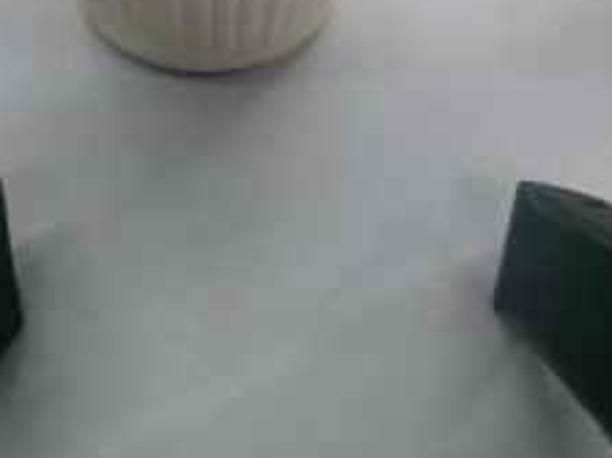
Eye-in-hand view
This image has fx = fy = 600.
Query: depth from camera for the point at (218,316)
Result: 10.2 cm
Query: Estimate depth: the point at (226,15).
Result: 10.9 cm
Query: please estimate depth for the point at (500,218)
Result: 11.8 cm
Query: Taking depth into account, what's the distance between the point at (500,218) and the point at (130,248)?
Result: 6.9 cm
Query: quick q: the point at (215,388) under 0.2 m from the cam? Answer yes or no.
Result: yes
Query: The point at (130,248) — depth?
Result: 10.4 cm
